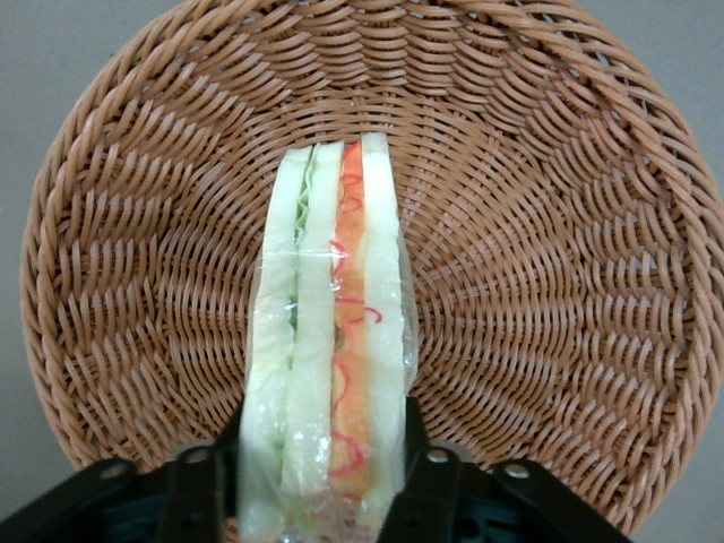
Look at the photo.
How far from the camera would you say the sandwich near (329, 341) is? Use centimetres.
Depth: 13.7 cm.
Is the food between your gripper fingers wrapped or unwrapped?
It is wrapped in clear plastic.
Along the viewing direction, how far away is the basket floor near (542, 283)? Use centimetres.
I'd say 21.1 cm.
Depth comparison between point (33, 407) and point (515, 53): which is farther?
Point (33, 407), it's more distant.
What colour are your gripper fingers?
My gripper fingers are black.
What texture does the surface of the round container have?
It has a woven, wicker-like texture.
